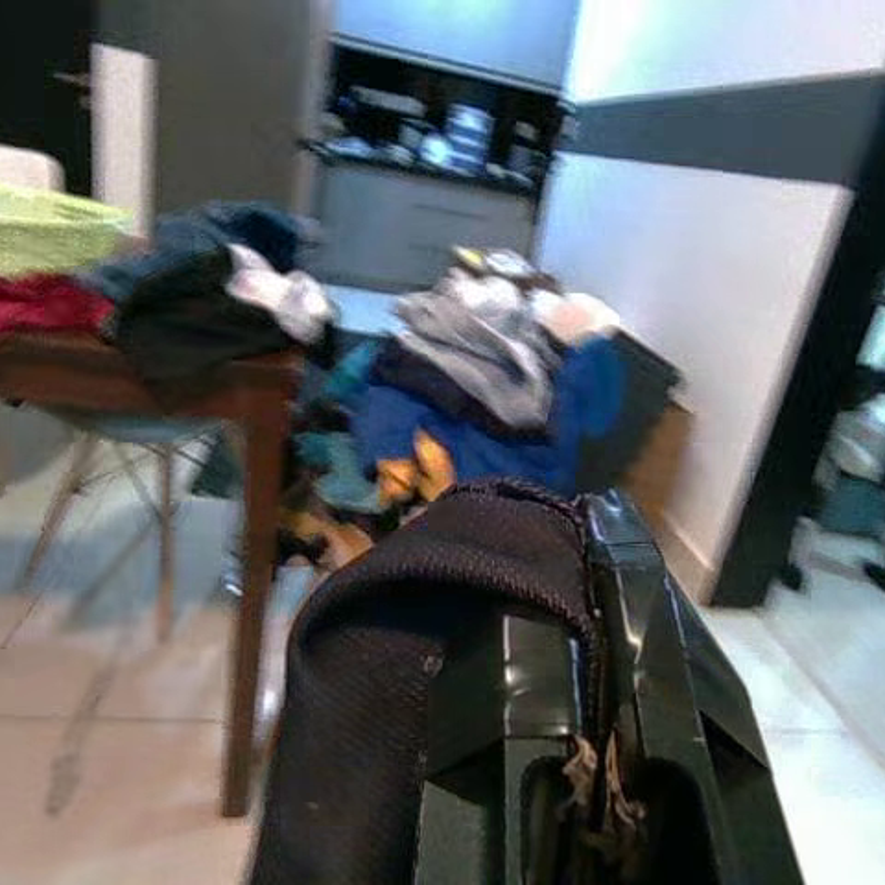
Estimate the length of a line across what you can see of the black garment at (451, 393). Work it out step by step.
True size ~ 22.4 cm
Edges: (377, 356), (543, 440)
Apparent size = sqrt((543 - 377)**2 + (440 - 356)**2) = 186 px
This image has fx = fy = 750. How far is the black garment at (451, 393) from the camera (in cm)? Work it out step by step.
Distance = focal length * true size / apparent size = 750 * 22.4 / 186 = 90.3 cm
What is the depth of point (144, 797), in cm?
95.7
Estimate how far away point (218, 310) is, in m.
0.763
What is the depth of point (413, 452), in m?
0.875
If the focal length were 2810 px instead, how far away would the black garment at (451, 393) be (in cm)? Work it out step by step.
Distance = focal length * true size / apparent size = 2810 * 22.4 / 186 = 338.4 cm
